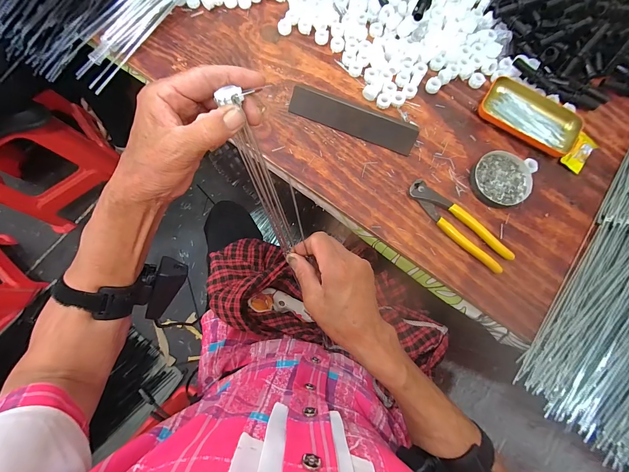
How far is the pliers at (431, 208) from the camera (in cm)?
39.7
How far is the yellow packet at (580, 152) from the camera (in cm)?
42.0
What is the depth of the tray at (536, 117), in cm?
43.0
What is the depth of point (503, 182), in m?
0.405
